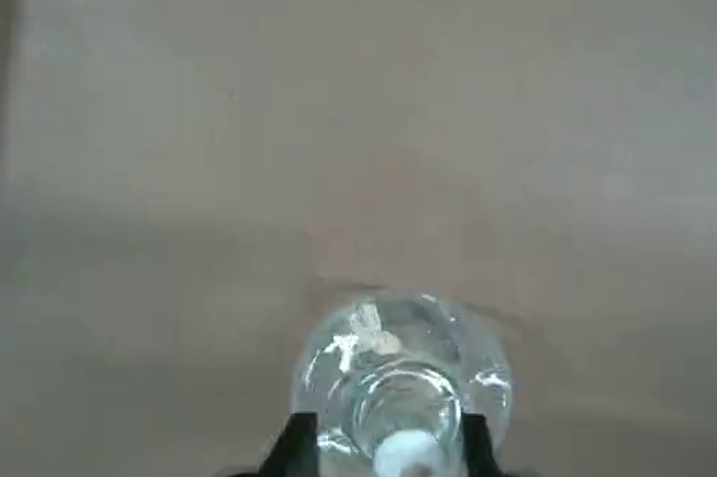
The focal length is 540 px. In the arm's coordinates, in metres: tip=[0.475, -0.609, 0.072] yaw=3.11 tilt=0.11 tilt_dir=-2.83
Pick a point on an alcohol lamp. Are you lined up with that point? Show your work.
Alcohol lamp: at (404, 396)
Going straight down, the gripper lands at: (390, 440)
Offset right in the image ≈ 0.005 m
Offset up in the image ≈ 0.010 m
Image right, in the arm's axes = (cos(yaw), sin(yaw)) = (cos(3.11), sin(3.11)) = (-1.000, 0.032)
Image up, in the arm's axes = (-sin(yaw), cos(yaw)) = (-0.032, -1.000)
Move = offset right · image right + offset up · image up = 0.005 · (-1.000, 0.032) + 0.010 · (-0.032, -1.000) = (-0.005, -0.010) m
Target = tip + move = (0.475, -0.609) + (-0.005, -0.010) = (0.470, -0.619) m
Distance to move = √((-0.005)² + (-0.010)²) = 0.011 m
Lined up (within 0.02 m)? 0.011 < 0.02, so yes
